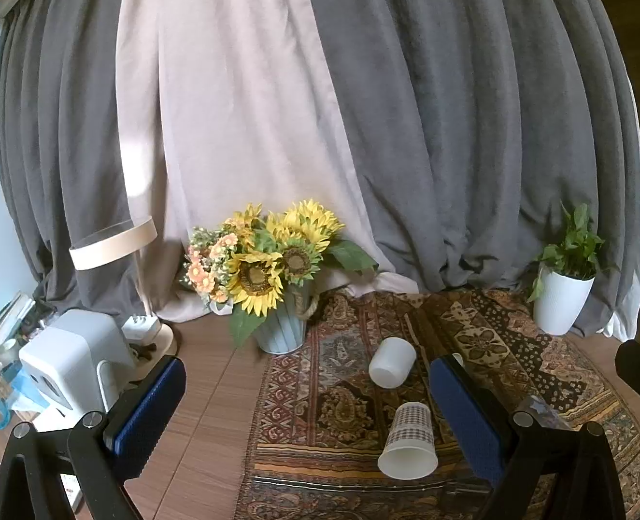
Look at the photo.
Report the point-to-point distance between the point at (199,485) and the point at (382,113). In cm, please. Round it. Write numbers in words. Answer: sixty-five centimetres
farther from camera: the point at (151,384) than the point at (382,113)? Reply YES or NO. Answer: NO
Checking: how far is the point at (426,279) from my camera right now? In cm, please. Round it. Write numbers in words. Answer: sixty-four centimetres
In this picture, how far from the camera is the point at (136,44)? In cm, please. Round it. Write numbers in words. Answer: forty-two centimetres
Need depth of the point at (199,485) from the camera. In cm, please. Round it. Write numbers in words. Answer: twenty-nine centimetres
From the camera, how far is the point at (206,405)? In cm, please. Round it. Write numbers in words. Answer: forty-three centimetres
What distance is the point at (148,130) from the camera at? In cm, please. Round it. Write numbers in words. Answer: fifty-one centimetres
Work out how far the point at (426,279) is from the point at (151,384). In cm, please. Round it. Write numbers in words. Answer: sixty-three centimetres
